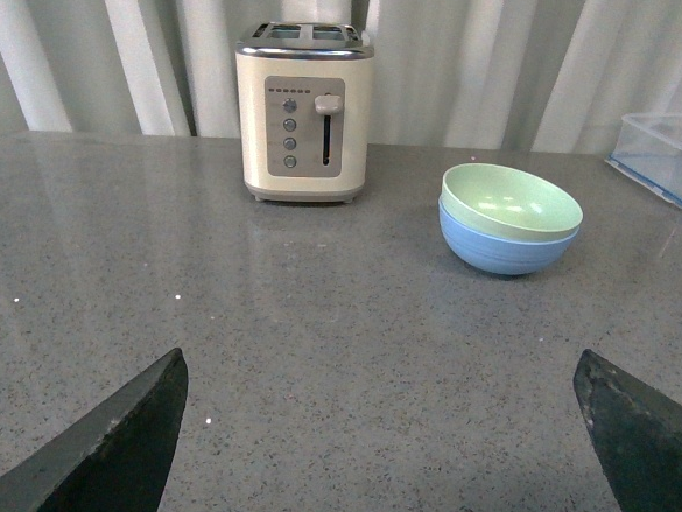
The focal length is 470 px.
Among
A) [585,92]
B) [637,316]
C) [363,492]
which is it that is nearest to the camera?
[363,492]

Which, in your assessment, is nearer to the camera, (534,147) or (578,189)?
(578,189)

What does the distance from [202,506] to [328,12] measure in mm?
649

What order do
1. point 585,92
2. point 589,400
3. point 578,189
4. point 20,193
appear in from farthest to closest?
point 585,92 > point 578,189 > point 20,193 > point 589,400

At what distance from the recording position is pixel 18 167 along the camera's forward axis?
65.1 centimetres

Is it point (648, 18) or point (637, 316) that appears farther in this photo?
point (648, 18)

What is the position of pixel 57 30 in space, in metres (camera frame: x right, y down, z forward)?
(-0.437, -0.347, 0.713)

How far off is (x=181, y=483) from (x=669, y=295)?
460 millimetres

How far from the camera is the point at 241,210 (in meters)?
0.561

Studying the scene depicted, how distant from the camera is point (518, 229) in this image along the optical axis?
400mm

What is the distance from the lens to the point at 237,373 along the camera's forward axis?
33.6cm

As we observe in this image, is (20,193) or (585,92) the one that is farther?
(585,92)

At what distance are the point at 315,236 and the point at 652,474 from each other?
0.447 meters

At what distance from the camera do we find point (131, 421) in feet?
0.245

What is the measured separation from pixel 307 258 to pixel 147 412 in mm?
397

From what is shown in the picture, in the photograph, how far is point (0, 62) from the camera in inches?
29.03

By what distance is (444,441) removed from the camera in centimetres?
29.5

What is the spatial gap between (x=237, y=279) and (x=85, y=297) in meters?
0.132

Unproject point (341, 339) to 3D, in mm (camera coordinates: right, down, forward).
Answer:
(0, 67, 372)

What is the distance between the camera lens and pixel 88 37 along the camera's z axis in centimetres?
72.4

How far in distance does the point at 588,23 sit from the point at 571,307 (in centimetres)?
49.0

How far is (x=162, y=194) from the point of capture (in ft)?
1.954

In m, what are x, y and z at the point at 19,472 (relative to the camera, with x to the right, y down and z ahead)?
(-0.045, 0.030, 0.063)
